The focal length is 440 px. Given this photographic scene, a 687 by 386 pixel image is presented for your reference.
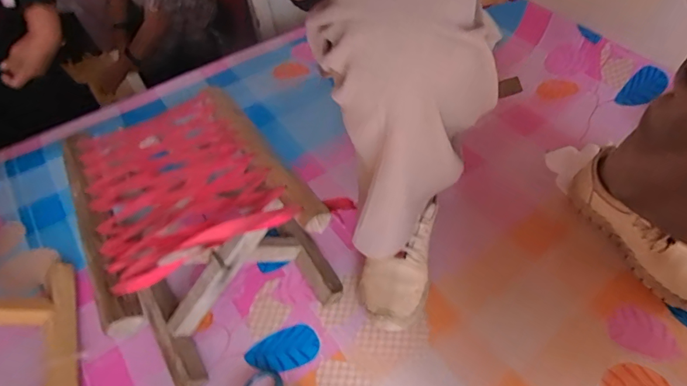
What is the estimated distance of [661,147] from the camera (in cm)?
43.3

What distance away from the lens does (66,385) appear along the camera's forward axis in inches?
20.80

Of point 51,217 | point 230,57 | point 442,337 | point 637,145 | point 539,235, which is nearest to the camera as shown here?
point 637,145

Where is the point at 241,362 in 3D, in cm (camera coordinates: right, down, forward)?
(-12.0, 20.5, 54.3)

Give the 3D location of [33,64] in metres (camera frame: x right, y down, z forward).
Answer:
(-0.587, -0.245, 0.916)

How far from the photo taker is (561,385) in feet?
1.638

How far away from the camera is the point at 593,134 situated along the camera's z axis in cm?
71.7

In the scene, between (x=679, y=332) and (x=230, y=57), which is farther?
(x=230, y=57)

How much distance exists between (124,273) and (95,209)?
0.326 ft

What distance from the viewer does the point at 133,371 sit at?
0.536 metres

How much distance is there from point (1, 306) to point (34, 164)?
0.309 meters

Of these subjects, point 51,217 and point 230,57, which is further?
point 230,57

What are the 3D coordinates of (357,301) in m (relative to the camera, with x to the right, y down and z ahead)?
(0.020, 0.141, 0.575)

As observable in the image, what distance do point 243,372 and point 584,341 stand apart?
423mm

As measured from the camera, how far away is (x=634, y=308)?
1.746ft

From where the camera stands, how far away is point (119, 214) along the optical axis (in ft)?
1.579

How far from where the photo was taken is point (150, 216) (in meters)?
0.479

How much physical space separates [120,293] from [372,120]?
0.920ft

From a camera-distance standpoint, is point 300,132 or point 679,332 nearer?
point 679,332

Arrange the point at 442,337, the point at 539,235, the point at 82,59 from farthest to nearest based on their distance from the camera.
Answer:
the point at 82,59 → the point at 539,235 → the point at 442,337

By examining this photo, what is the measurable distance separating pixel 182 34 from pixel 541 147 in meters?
1.313

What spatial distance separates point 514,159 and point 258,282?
50.1 centimetres

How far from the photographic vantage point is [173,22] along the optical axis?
1564 millimetres
